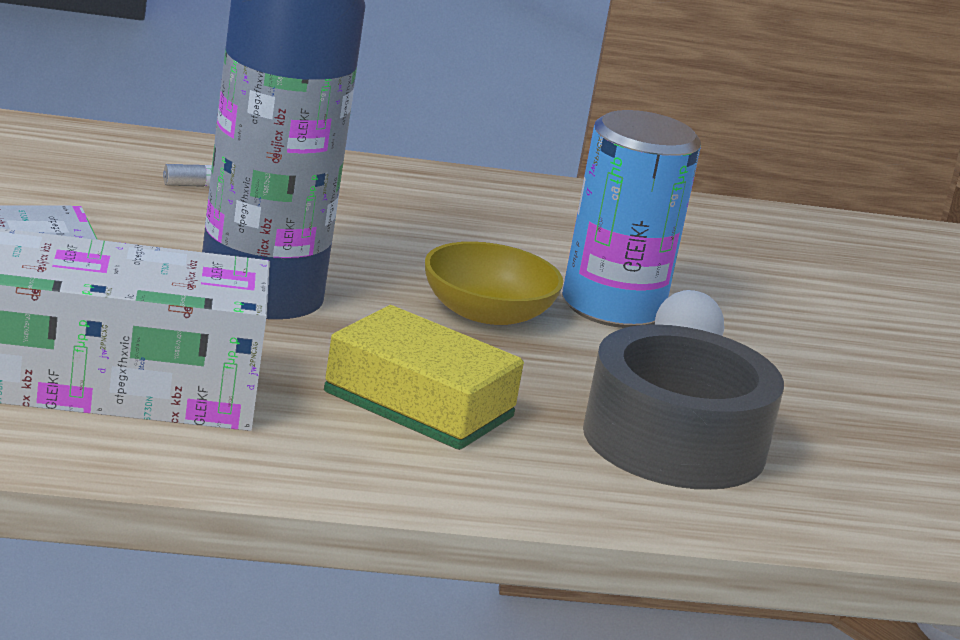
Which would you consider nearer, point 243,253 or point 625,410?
point 625,410

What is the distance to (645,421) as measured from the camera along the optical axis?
1.171 m

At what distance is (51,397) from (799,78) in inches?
55.44

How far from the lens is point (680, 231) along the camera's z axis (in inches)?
53.01

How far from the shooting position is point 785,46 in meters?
2.376

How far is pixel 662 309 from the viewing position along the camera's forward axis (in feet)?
4.322

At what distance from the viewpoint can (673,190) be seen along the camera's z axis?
1.320 metres

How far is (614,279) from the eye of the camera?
1.339 metres

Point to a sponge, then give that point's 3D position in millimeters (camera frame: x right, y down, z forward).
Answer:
[423, 376], at (-30, 30, 1175)

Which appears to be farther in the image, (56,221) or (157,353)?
(56,221)

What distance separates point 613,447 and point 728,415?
67 mm

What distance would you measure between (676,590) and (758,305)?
1.120ft

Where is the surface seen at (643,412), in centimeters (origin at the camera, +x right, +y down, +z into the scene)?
(8.7, 4.9, 117.0)

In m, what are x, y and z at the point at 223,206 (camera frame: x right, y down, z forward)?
(-0.149, -0.066, 1.269)

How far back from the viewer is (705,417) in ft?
3.813

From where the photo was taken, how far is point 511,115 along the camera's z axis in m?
4.244

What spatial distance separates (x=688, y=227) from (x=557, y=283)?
21.8 cm

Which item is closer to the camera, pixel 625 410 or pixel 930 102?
pixel 625 410
